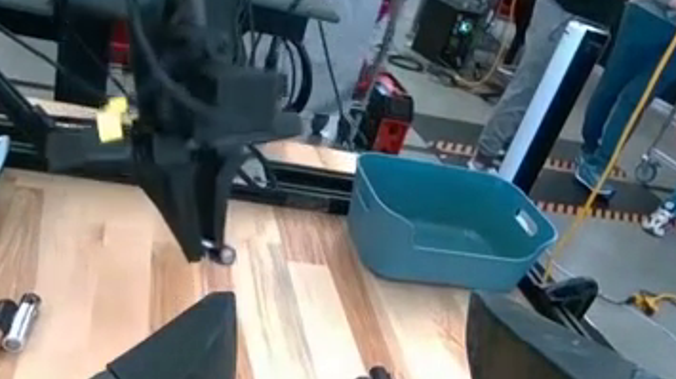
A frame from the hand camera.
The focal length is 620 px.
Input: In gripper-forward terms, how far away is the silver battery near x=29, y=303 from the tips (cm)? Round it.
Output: 30 centimeters.
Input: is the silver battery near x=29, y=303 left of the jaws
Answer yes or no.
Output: Yes.
